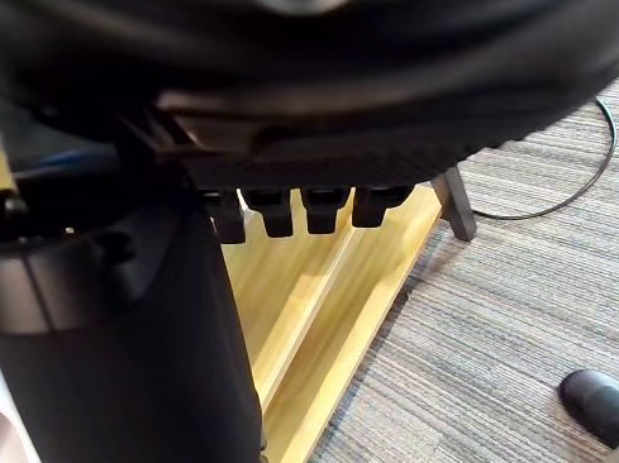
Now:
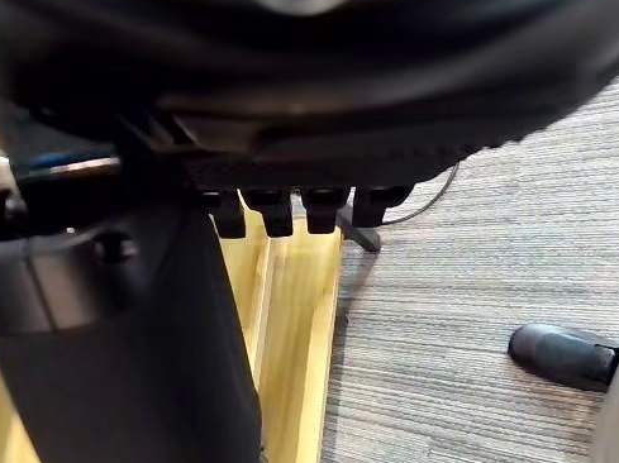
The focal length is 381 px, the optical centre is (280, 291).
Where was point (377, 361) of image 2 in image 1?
[421, 348]
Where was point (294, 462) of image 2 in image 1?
[308, 406]
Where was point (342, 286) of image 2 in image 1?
[417, 265]
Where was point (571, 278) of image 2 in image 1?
out of view
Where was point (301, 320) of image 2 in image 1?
[364, 283]
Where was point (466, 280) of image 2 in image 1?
[547, 303]
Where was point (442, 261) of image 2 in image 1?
[529, 276]
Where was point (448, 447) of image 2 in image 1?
[457, 450]
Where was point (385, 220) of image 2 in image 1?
[489, 215]
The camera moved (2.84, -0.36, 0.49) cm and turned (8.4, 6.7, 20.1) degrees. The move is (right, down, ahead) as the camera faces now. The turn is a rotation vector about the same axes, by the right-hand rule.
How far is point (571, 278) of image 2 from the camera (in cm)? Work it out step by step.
Match in image 1: out of view, so can't triangulate
Depth by eye ≈ 49.4 cm
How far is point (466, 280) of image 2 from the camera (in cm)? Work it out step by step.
Match in image 1: (547, 303)
Lens distortion: small
Without the rotation = (547, 303) rotated by (-8.4, -6.7, -20.1) degrees = (484, 276)
Parallax in x = 484 - 466 = 18 px
Pixels from centre = 484 - 280 = 204 px
Depth = (focal length · move right - pixels from centre · move ahead) / parallax = (381 · 2.84 - 204 · 0.49) / 18 = (1082.04 - 99.96) / 18 = 982.08 / 18 = 54.6 cm
